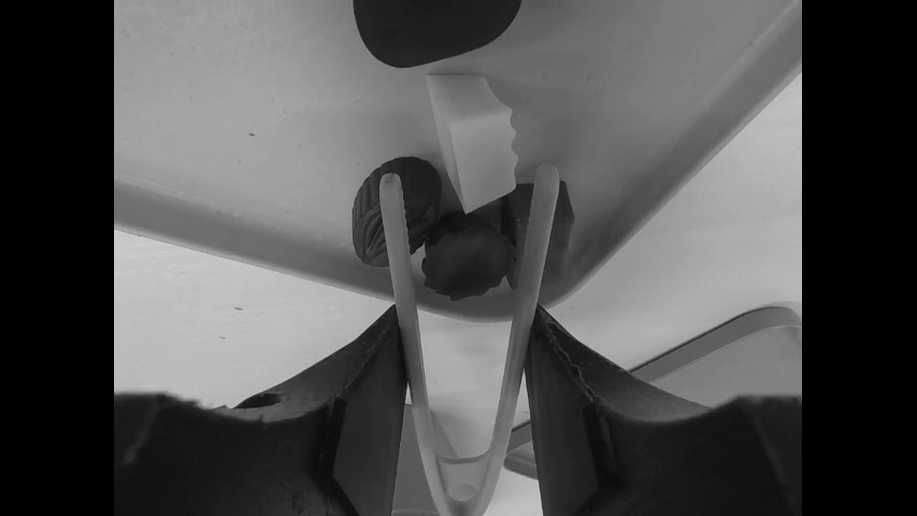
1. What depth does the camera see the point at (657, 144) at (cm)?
14.1 cm.
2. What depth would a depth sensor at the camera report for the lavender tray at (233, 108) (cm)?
12.1 cm.
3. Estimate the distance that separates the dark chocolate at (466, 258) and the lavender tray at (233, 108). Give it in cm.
7.5 cm.
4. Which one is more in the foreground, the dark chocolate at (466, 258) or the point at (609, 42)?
The point at (609, 42).
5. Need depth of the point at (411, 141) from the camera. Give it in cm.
13.3 cm.
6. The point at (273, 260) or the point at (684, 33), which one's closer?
The point at (684, 33).
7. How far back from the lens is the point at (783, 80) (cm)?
11.8 cm.
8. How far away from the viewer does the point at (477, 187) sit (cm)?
11.7 cm.
